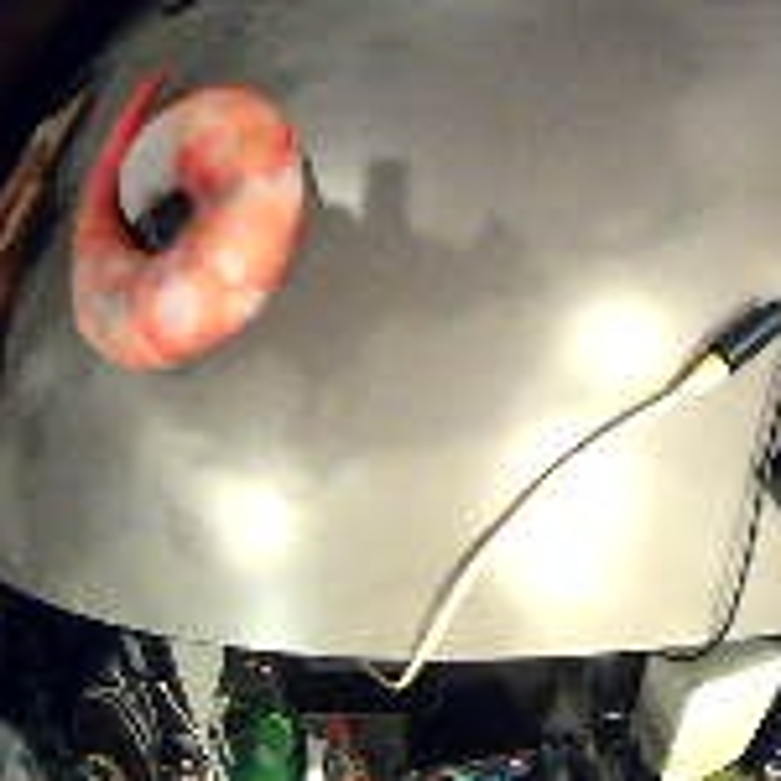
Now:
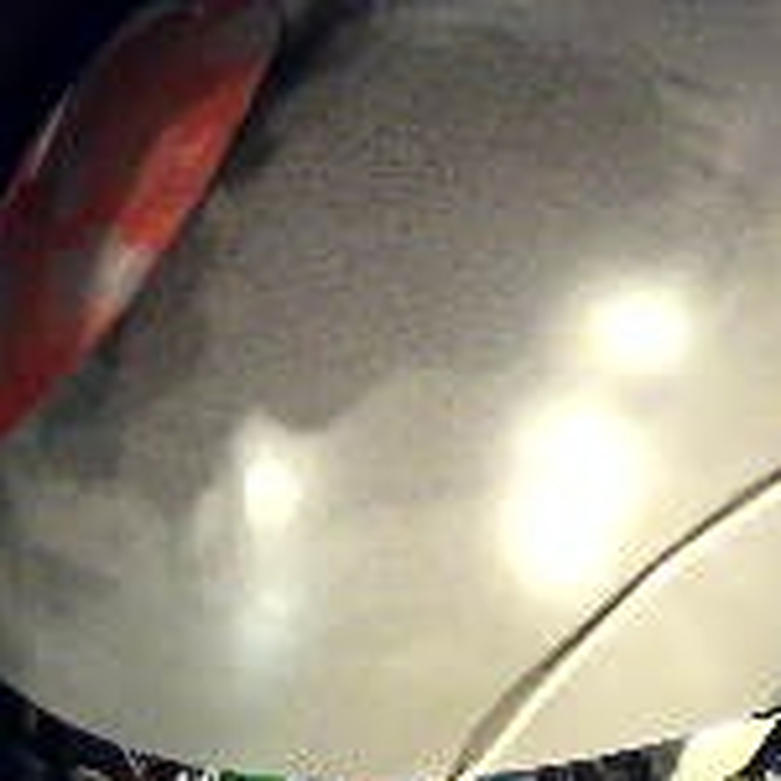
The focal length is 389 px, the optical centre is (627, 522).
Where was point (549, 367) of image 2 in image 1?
[455, 335]
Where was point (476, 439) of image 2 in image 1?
[413, 380]
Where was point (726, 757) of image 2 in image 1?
[719, 746]
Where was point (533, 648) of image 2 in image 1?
[461, 536]
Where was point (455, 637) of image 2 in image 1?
[404, 521]
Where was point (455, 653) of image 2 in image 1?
[404, 534]
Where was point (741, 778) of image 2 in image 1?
[741, 772]
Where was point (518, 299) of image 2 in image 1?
[434, 297]
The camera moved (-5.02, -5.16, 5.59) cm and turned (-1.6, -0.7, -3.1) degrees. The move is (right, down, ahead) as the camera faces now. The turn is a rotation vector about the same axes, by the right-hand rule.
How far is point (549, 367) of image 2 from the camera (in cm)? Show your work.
Same point in image 1: (455, 335)
Lens distortion: too large to triangulate
Depth ≈ 10.1 cm
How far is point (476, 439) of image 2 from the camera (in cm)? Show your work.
Same point in image 1: (413, 380)
Lens distortion: too large to triangulate
Depth ≈ 10.1 cm
